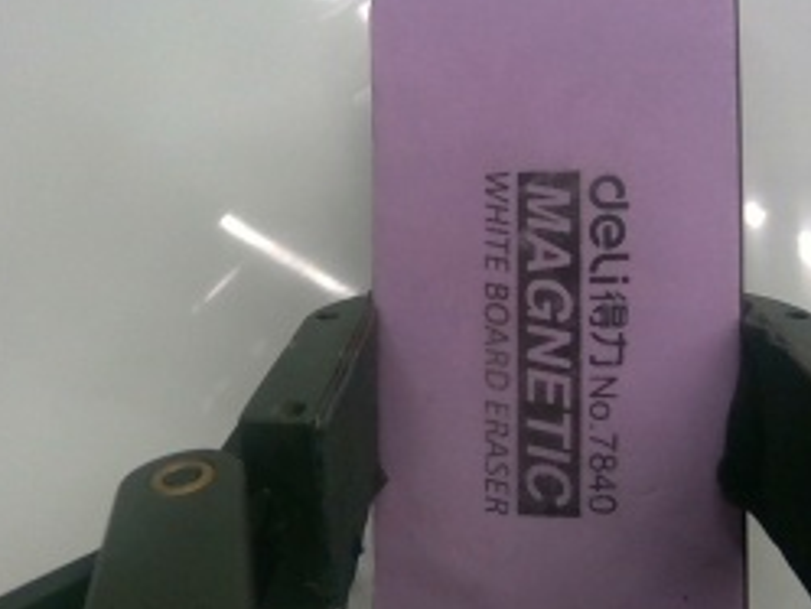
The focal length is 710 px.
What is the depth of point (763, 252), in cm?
17.5
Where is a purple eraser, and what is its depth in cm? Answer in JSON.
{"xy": [555, 268], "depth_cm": 9.7}
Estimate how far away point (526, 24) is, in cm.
9.7
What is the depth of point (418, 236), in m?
0.10
